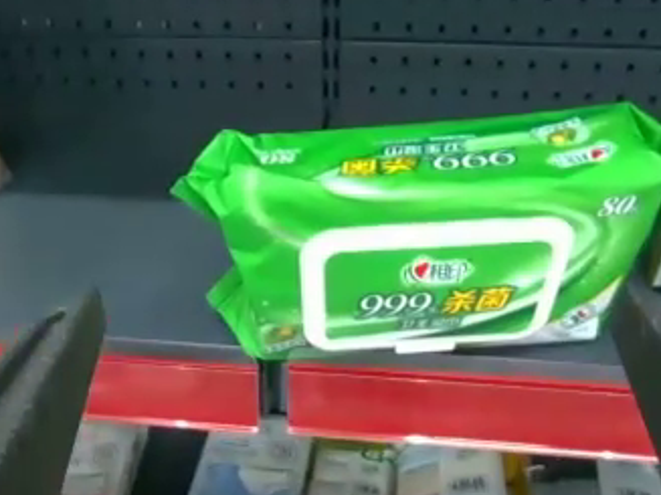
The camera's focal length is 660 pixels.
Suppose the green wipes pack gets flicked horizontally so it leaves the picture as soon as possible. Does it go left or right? right
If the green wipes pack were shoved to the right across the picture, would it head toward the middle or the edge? the edge
